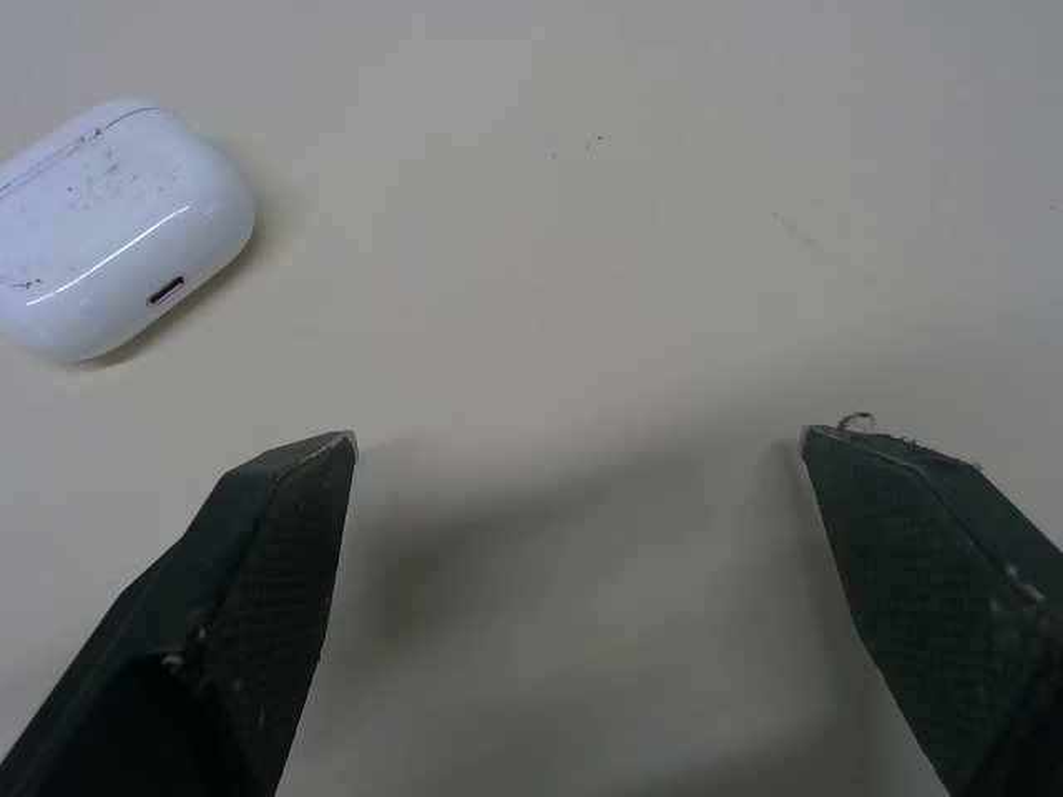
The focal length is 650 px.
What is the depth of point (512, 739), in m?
0.089
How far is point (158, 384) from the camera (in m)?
0.114
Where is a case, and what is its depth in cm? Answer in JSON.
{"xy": [117, 226], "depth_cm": 11.0}
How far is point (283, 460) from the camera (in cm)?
8.1
